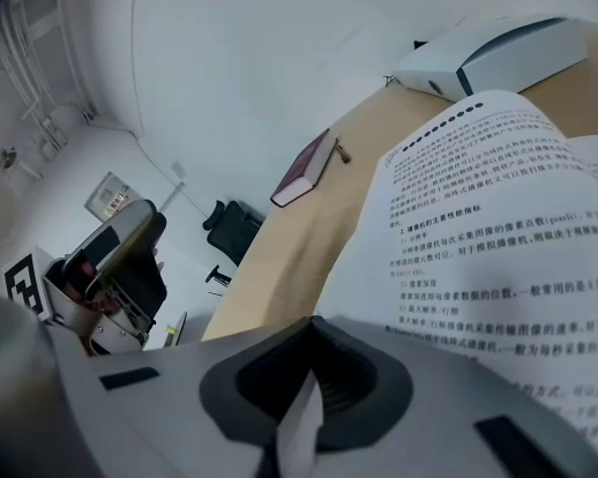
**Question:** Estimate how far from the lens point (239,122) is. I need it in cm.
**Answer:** Its depth is about 86.4cm.

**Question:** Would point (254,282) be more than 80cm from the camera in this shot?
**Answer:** No.

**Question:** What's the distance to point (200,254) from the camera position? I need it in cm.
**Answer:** I'd estimate 171.7cm.

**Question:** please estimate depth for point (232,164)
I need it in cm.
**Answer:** 122.6cm.

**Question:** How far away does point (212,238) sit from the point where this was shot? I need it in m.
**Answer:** Around 1.672m.

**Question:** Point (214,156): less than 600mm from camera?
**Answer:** No.

